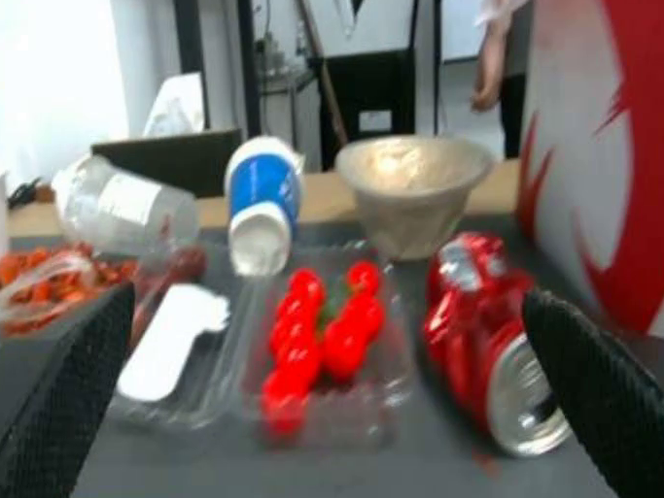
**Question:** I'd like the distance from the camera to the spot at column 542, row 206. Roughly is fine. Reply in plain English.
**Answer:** I'd say 439 millimetres.

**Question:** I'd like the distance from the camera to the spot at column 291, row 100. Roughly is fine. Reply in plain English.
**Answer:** I'd say 1874 millimetres.

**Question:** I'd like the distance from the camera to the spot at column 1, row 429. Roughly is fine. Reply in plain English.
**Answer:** I'd say 66 millimetres.

